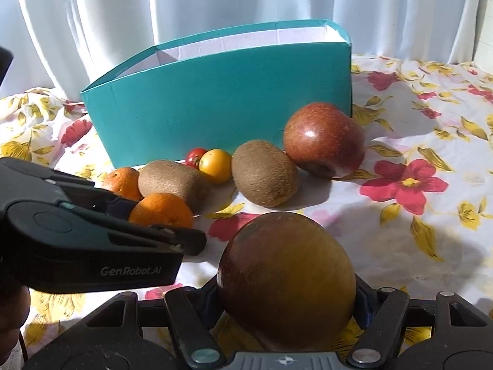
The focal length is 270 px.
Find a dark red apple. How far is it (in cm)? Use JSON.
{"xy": [287, 282], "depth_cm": 9.1}
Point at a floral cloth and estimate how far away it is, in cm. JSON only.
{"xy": [465, 168], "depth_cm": 23.1}
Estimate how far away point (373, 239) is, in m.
0.186
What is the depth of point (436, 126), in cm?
28.9
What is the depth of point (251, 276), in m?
0.093
